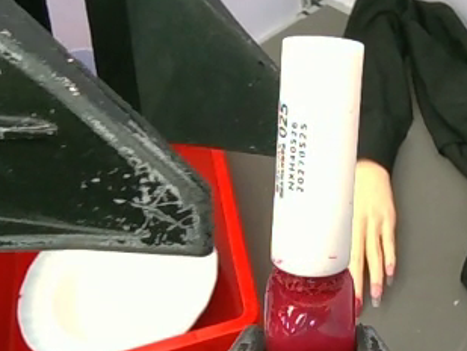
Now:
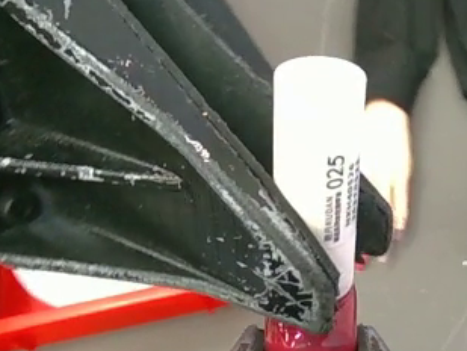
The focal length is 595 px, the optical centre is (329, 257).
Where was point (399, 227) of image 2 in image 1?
[389, 273]
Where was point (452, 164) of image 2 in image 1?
[435, 213]
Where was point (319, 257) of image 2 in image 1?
moved
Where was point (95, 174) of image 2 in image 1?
moved
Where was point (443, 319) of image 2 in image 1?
out of view
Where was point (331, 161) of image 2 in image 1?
moved
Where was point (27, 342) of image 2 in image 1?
out of view
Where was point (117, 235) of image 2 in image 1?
moved
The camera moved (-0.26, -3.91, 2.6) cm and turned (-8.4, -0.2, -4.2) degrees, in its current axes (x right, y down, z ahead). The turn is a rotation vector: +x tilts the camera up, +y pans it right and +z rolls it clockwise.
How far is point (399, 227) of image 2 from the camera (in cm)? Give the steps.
Match in image 1: (389, 273)
Lens distortion: small
Corrected for the turn = (389, 273) rotated by (8.4, 0.2, 4.2) degrees = (393, 190)
Parallax in y = 190 - 227 = -37 px
Pixels from centre = 190 - 257 = -67 px
Depth = (focal length * move down - pixels from centre * move ahead) / parallax = (595 * (-3.91) - (-67) * 2.6) / (-37) = (-2326.45 - (-174.2)) / (-37) = -2152.25 / (-37) = 58.2 cm
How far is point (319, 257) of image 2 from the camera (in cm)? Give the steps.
Match in image 1: it moved, so can't triangulate
Depth by eye ~ 10.6 cm
